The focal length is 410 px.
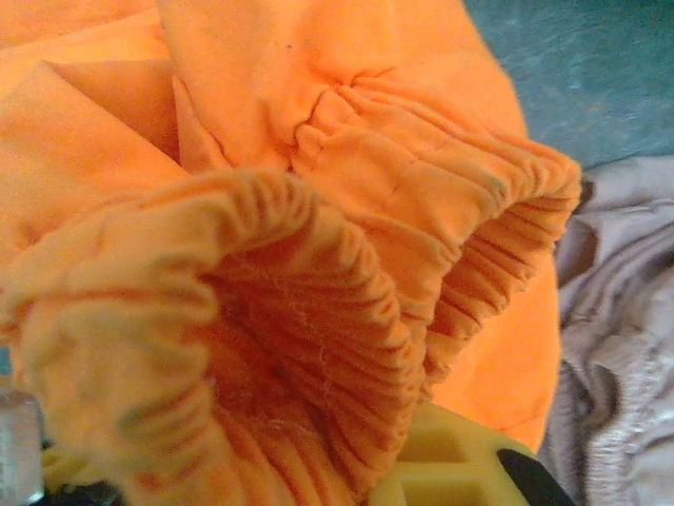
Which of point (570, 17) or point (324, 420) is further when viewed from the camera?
point (570, 17)

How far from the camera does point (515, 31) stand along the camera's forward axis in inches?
10.10

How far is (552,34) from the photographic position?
0.26 m

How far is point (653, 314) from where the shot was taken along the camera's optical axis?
25.9 centimetres

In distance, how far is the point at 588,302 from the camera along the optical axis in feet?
0.92

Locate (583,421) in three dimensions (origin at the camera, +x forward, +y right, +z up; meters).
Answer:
(0.280, 0.166, -0.118)

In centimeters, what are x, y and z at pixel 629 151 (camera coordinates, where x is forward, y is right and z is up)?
(29.3, 20.7, 7.1)

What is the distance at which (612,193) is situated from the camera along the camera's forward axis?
0.26 meters

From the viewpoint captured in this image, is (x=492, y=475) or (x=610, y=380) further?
(x=610, y=380)

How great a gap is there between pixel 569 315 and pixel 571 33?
189 millimetres

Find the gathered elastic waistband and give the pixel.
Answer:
(348, 316)

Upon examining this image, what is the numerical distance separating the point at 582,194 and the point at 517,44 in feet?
0.34

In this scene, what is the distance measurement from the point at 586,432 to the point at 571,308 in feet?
0.28

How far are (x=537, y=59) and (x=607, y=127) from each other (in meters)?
0.07

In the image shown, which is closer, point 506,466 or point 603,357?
point 506,466

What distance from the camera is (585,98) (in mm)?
277

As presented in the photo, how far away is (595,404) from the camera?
10.67 inches

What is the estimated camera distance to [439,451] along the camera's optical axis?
0.230 ft
